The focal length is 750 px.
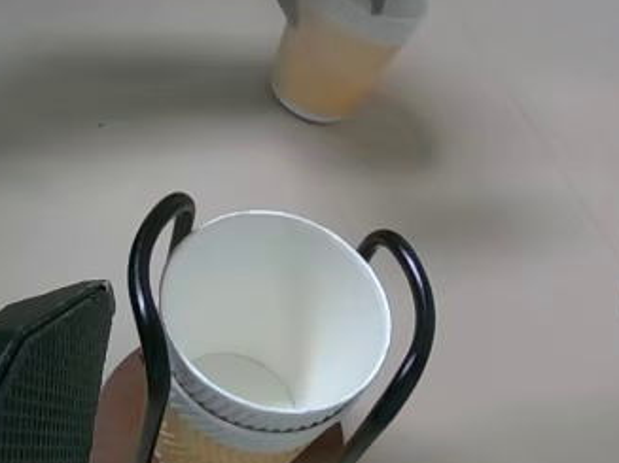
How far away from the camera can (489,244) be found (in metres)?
0.424

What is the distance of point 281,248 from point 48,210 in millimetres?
162

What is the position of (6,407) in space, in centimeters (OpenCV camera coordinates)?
(-2.8, 1.6, 6.8)

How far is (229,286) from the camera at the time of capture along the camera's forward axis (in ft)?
0.831

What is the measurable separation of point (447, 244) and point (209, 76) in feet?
0.559

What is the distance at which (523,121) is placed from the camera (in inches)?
19.77

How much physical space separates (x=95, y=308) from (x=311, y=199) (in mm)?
312

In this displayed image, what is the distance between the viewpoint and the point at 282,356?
0.273m

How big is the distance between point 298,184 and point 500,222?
123 mm

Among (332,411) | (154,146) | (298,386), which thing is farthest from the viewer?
(154,146)

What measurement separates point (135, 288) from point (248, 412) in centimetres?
4.6

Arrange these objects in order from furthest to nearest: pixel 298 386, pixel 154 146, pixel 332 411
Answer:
pixel 154 146 → pixel 298 386 → pixel 332 411

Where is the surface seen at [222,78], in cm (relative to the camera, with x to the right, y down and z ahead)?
(-5.2, -9.1, 44.4)

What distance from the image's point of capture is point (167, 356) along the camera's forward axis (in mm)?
196

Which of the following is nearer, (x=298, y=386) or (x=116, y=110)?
(x=298, y=386)

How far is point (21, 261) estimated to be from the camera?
0.336 m

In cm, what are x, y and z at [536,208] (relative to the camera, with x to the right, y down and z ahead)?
(13.7, -1.4, 45.3)

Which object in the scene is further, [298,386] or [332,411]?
[298,386]

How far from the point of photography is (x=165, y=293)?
0.224m

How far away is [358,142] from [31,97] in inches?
7.29

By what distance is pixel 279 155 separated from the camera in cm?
41.9

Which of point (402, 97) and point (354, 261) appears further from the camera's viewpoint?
point (402, 97)

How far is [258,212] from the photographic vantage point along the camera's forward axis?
23.1cm
